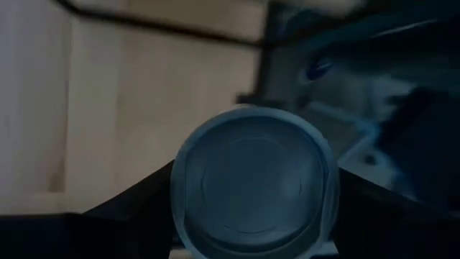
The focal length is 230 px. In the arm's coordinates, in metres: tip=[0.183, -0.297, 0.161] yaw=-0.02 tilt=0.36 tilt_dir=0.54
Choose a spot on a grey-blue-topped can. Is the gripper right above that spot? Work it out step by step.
Grey-blue-topped can: pixel (251, 179)
Spot straight below the gripper: (253, 172)
Error right in the image ≈ -0.008 m
Error up in the image ≈ 0.004 m
Image right, in the arm's axes = (cos(yaw), sin(yaw)) = (cos(-0.02), sin(-0.02)) = (1.000, -0.020)
Image up, in the arm's axes = (-sin(yaw), cos(yaw)) = (0.020, 1.000)
Move = error right * image right + error up * image up = -0.008 * (1.000, -0.020) + 0.004 * (0.020, 1.000) = (-0.008, 0.004) m
New position = tip + move = (0.183, -0.297) + (-0.008, 0.004) = (0.175, -0.293) m
Distance to move = sqrt((-0.008)^2 + 0.004^2) = 0.009 m
Lined up (within 0.02 m)? 0.009 < 0.02, so yes
